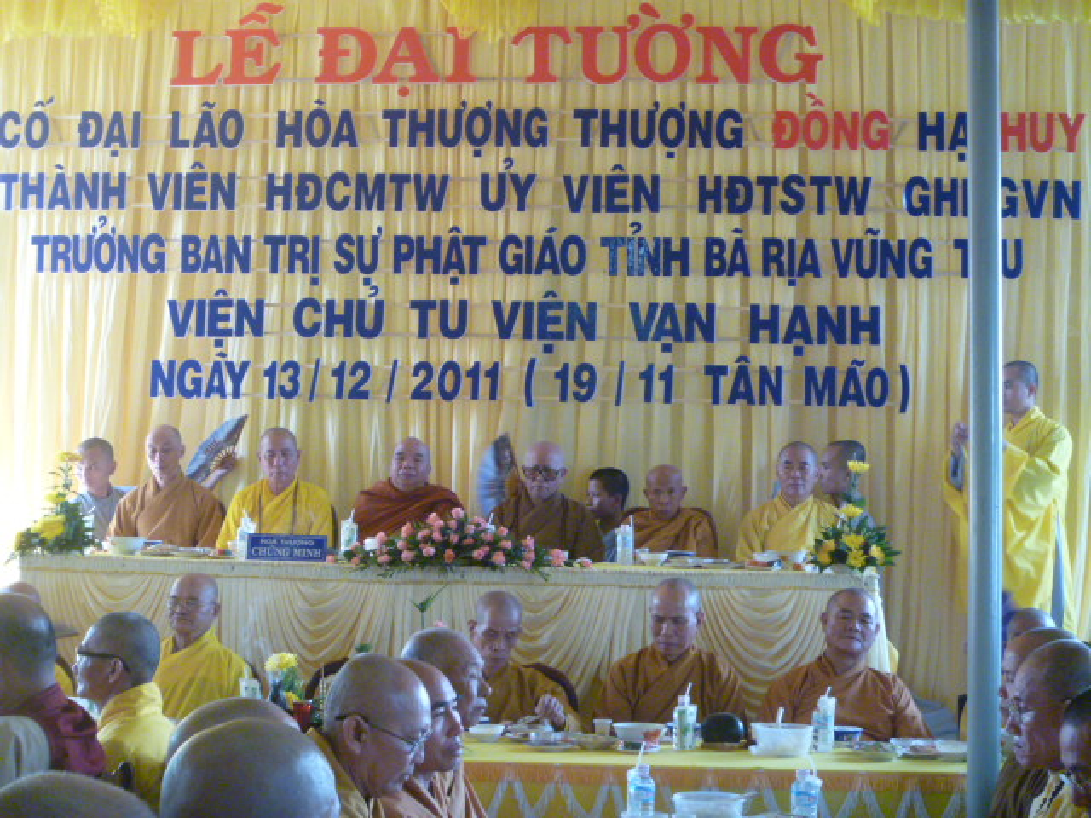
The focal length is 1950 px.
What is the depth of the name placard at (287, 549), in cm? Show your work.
Opposite edges: (247, 546), (329, 549)
Actual size ≈ 32.7 cm
Size in the image = sqrt((329 - 247)^2 + (549 - 546)^2) = 82 px
Distance = focal length * actual size / size in the image = 1950 * 32.7 / 82 = 777.6 cm
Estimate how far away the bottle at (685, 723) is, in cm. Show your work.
Opposite edges: (688, 690), (689, 749)
Actual size ≈ 18.0 cm
Size in the image = sqrt((689 - 688)^2 + (749 - 690)^2) = 59 px
Distance = focal length * actual size / size in the image = 1950 * 18.0 / 59 = 594.9 cm
